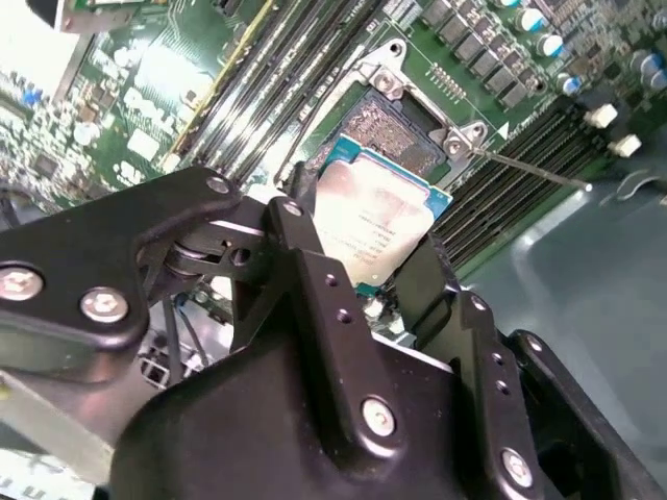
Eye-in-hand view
<question>Please compute the straight-line distance between the cpu at (384,215) and the open socket at (401,131). Give it in mm.</question>
<answer>about 77 millimetres</answer>
<question>I'd like the distance from the camera to the cpu at (384,215). Give it in mm.</question>
<answer>about 142 millimetres</answer>
<question>how far apart point (478,79) and point (442,347)
Give it in mm.</question>
<answer>about 137 millimetres</answer>
